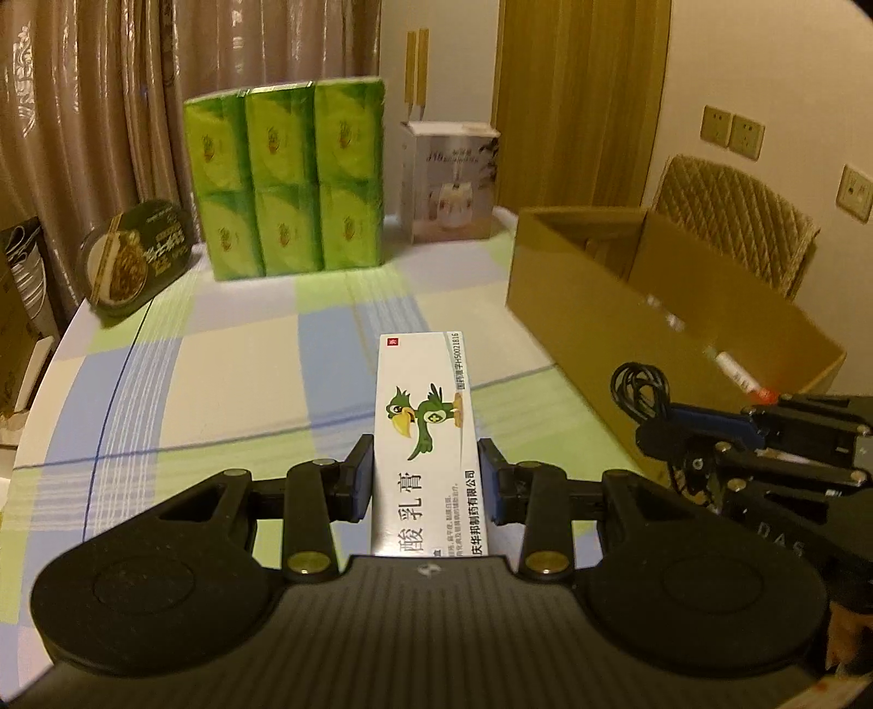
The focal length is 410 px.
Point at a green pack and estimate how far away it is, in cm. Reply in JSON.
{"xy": [289, 227], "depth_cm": 49.5}
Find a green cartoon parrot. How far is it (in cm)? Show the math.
Pixel: (431, 409)
Endpoints: (395, 428), (460, 398)
Size in pixels = √((460 − 395)² + (428 − 398)²) = 72 px
Real size ≈ 2.8 cm
Depth = focal length × real size / size in pixels = 410 × 2.8 / 72 = 15.9 cm
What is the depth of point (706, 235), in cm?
73.5
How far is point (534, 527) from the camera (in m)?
0.072
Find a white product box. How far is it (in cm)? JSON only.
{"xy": [429, 510], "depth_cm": 13.0}
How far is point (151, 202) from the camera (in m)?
0.457
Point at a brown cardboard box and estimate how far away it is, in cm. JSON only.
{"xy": [586, 266], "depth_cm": 32.6}
